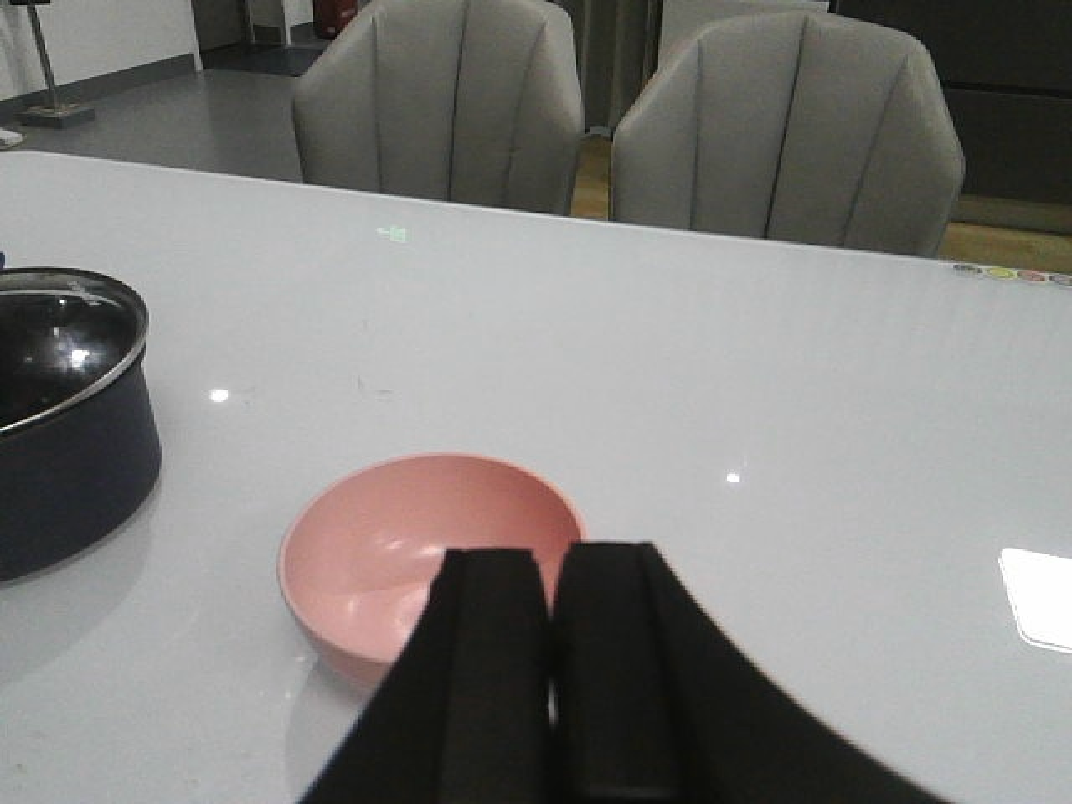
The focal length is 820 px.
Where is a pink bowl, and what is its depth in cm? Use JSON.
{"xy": [362, 551], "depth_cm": 40.5}
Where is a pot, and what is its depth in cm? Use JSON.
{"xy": [79, 443], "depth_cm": 40.6}
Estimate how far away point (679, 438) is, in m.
0.538
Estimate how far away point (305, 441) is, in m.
0.526
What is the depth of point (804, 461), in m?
0.519
